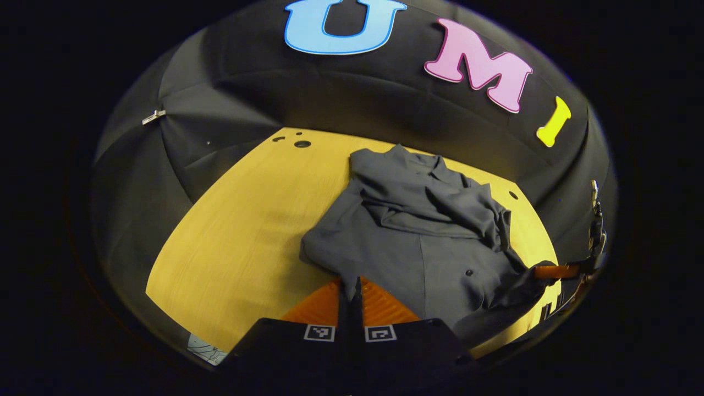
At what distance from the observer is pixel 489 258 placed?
0.261 m

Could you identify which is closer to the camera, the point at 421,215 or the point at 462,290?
the point at 462,290

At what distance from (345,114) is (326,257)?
489mm

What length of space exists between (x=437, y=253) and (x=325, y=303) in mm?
252

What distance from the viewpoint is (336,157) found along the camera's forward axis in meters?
0.478

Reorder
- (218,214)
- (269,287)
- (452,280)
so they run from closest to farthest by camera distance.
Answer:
1. (269,287)
2. (452,280)
3. (218,214)

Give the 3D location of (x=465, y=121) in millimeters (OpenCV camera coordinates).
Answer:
(359, -291, 413)

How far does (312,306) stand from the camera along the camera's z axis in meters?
0.098

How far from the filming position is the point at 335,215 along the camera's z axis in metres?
0.305

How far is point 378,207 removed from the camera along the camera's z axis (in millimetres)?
328

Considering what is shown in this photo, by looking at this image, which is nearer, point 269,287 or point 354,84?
point 269,287

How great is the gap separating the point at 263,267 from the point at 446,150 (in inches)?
26.32

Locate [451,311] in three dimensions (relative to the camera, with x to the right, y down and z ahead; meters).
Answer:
(0.159, 0.195, 0.194)

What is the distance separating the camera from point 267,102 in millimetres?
467

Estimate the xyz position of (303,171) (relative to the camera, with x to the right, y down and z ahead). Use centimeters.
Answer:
(-11.7, -8.7, 41.3)

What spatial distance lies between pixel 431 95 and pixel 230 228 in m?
0.605

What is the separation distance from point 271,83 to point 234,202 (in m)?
0.436

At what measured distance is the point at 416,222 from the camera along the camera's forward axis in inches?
12.44

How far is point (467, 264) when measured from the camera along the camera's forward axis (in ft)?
0.846

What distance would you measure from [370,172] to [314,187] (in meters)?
0.126

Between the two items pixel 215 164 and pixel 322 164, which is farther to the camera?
pixel 215 164

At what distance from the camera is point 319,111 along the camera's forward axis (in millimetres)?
506

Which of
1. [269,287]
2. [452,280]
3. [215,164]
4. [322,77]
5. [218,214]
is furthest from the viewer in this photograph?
[215,164]
